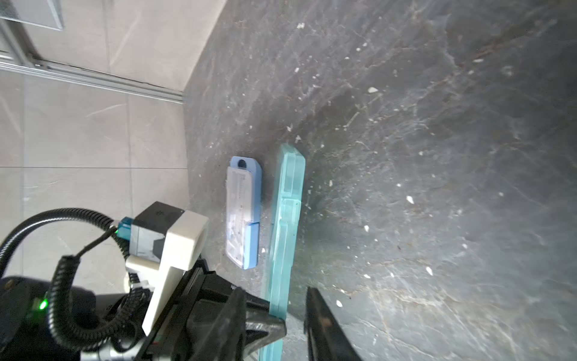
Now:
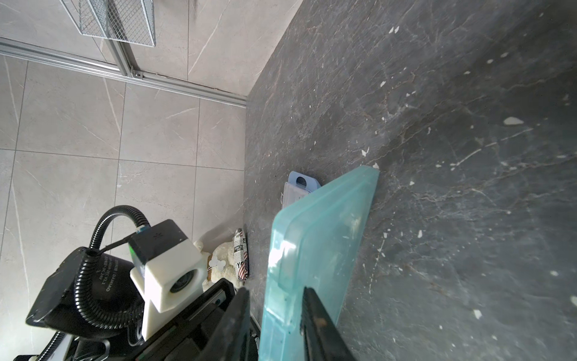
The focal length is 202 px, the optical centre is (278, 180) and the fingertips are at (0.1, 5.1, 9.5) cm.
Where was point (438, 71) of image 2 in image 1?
[331, 57]
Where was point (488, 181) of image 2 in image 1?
[364, 133]
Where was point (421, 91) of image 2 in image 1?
[322, 73]
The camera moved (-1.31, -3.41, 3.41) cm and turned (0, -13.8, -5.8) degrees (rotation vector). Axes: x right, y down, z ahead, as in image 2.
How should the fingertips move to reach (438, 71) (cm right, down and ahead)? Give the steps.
In image 1: (331, 57)
Lens distortion: small
With the camera's turn undone = (331, 57) rotated by (0, 13.8, 5.8) degrees = (402, 53)
Parallax in x = 402 − 438 = -36 px
Pixels from centre = 402 − 278 = 124 px
Depth = (focal length × move right − pixels from centre × move ahead) / parallax = (202 × (-1.31) − 124 × 3.41) / (-36) = (-264.62 − 422.84) / (-36) = -687.46 / (-36) = 19.1 cm
Right of the camera ≈ 15.3 cm
Down from the camera ≈ -9.7 cm
From the fingertips = (right, down, depth) − fingertips = (15.3, -9.7, 19.1) − (0.1, 5.1, 9.5) = (15.2, -14.8, 9.6) cm
Between the fingers? no
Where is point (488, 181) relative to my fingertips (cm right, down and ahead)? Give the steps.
In image 1: (364, 133)
Lens distortion: small
With the camera's turn undone = (364, 133) rotated by (0, 13.8, 5.8) degrees = (435, 139)
Parallax in x = 435 − 488 = -53 px
Pixels from centre = 435 − 278 = 157 px
Depth = (focal length × move right − pixels from centre × move ahead) / parallax = (202 × (-1.31) − 157 × 3.41) / (-53) = (-264.62 − 535.37) / (-53) = -799.99 / (-53) = 15.1 cm
Right of the camera = (x − centre x) × depth / focal length = (488 − 278) × 15.1 / 202 = 15.7 cm
Down from the camera = (y − centre y) × depth / focal length = (181 − 180) × 15.1 / 202 = 0.1 cm
From the fingertips = (right, down, depth) − fingertips = (15.7, 0.1, 15.1) − (0.1, 5.1, 9.5) = (15.6, -5.0, 5.6) cm
Between the fingers? no
